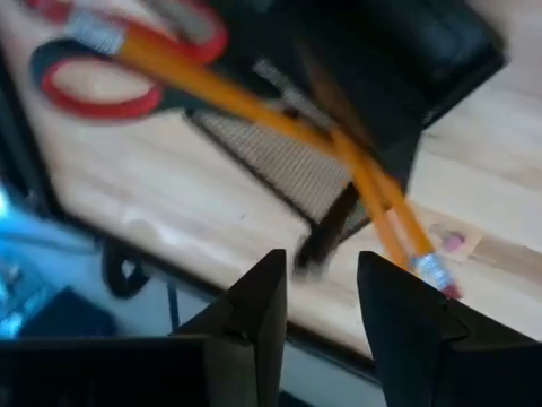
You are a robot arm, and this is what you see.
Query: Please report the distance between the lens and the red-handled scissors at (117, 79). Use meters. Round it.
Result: 0.33 m, roughly.
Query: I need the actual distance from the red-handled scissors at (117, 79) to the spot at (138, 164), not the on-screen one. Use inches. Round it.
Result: Looks like 4 in.
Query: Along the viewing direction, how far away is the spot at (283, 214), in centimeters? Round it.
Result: 34 cm from the camera.
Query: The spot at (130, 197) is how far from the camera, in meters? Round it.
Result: Its depth is about 0.43 m.
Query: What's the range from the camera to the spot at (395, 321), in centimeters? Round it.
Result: About 8 cm from the camera.
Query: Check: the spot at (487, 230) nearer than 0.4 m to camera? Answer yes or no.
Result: yes
